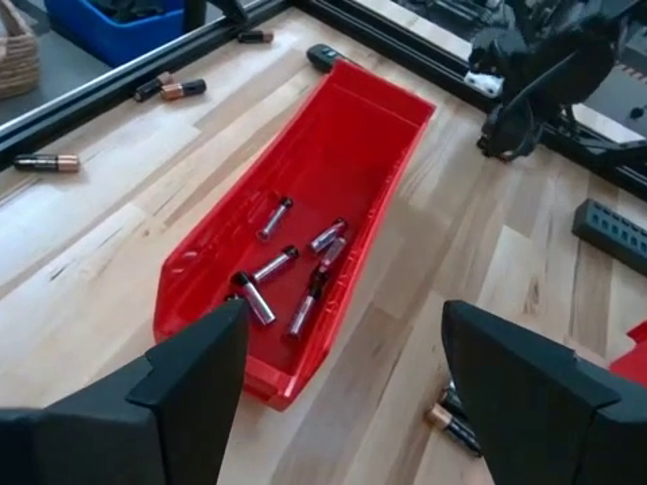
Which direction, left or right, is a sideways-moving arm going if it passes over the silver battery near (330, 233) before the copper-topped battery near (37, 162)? Left.
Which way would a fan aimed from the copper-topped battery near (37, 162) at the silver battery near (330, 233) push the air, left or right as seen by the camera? Right.
